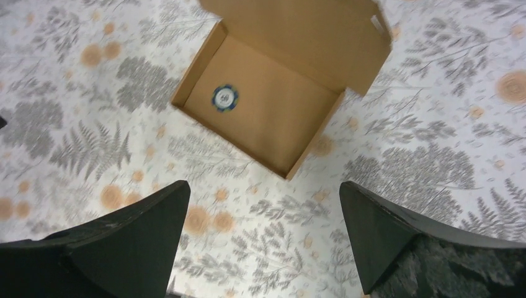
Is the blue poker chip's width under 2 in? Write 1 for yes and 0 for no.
1

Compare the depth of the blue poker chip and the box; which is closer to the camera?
box

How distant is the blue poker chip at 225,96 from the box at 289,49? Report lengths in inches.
4.6

